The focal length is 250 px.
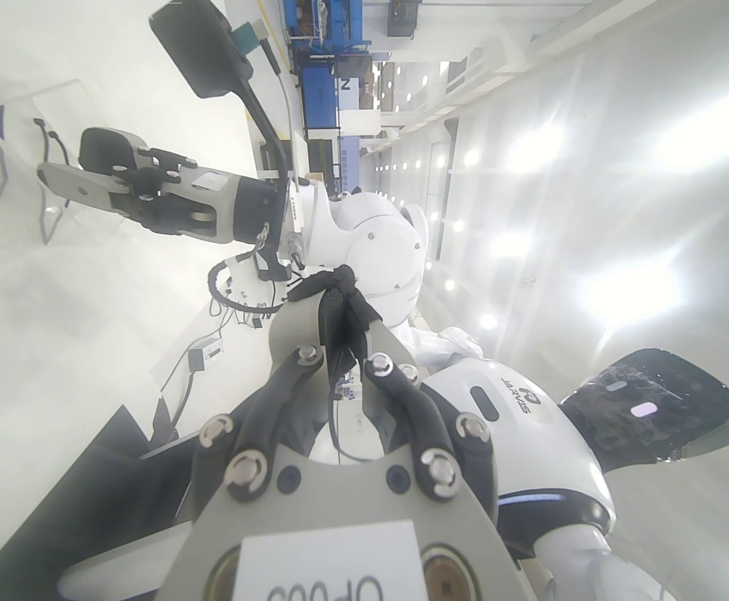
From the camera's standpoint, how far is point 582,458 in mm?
403

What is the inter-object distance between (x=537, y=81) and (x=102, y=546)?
6.042 m

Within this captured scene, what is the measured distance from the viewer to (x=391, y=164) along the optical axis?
659.7cm

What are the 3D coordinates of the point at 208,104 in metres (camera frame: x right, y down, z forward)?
(-0.278, -0.380, 0.497)

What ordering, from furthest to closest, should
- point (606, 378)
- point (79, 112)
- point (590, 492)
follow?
point (606, 378)
point (590, 492)
point (79, 112)

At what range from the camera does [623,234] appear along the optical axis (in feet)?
9.162

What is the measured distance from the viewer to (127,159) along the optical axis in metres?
0.199

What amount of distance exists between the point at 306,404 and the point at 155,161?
24.8 centimetres

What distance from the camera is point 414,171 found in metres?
6.444

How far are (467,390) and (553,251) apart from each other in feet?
13.205

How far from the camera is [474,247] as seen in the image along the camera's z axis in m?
4.819

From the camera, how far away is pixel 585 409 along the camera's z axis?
19.75 inches

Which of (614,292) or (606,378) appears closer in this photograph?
(606,378)

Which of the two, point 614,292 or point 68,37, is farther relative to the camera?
point 614,292

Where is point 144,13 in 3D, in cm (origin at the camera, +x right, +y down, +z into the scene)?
(-27.0, -37.3, 33.2)

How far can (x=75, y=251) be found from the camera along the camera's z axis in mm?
228

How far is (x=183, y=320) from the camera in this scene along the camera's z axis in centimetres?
37.7

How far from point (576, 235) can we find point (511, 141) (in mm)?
2024

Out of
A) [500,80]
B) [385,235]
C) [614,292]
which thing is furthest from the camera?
[500,80]

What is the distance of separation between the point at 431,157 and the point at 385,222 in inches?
271.34

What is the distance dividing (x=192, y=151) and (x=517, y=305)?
454.5 centimetres

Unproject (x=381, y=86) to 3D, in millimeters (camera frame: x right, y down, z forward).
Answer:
(689, -4705, 5640)

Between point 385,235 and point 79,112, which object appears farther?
point 79,112
